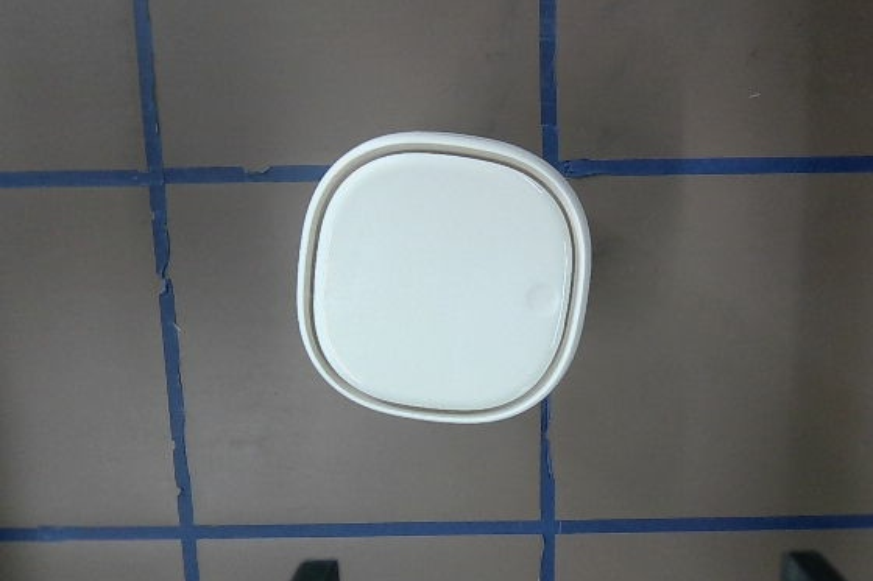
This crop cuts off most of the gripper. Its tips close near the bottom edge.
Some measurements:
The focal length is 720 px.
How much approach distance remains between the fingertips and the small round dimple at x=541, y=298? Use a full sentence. The remaining forward travel before the fingers are even with the small round dimple at x=541, y=298 is 6.5 in.
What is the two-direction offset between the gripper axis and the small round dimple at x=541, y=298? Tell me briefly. Move 0.2 in to the right and 1.9 in up.
